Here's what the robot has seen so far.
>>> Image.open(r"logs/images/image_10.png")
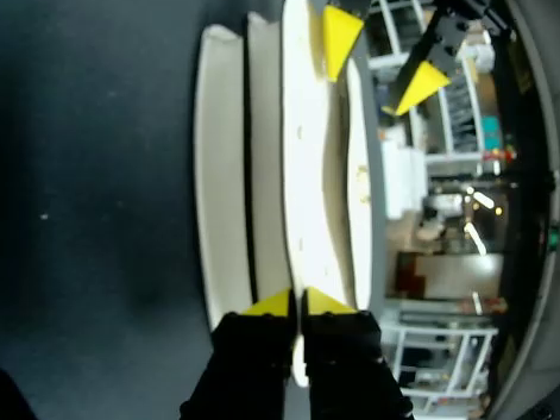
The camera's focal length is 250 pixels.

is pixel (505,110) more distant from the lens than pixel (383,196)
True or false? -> true
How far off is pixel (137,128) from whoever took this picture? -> It's about 93 mm away.
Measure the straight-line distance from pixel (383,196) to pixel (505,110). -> approx 4098 mm
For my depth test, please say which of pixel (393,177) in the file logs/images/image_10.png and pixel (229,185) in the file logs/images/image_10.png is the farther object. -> My answer is pixel (393,177) in the file logs/images/image_10.png.
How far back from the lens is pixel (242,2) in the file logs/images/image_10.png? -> Somewhere near 139 mm.
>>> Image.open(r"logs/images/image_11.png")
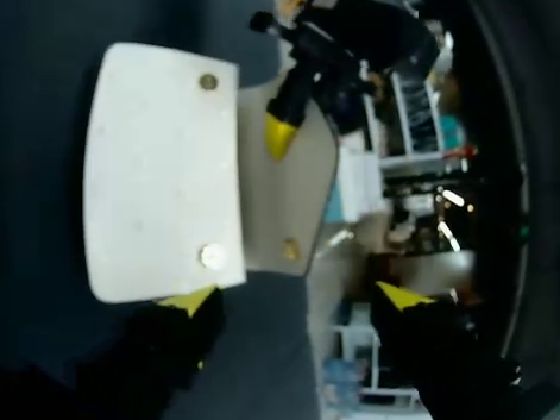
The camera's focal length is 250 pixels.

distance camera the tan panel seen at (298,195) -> I'd estimate 209 mm.
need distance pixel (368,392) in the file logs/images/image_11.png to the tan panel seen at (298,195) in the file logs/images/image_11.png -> Close to 4254 mm.
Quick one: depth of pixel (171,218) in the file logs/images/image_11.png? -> About 176 mm from the camera.
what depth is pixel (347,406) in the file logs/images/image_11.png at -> 2647 mm, roughly.
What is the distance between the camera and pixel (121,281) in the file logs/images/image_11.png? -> It's roughly 148 mm from the lens.
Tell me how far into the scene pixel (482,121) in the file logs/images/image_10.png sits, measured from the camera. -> The camera is 1836 mm from pixel (482,121) in the file logs/images/image_10.png.
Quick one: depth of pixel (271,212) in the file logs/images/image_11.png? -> Looks like 230 mm.
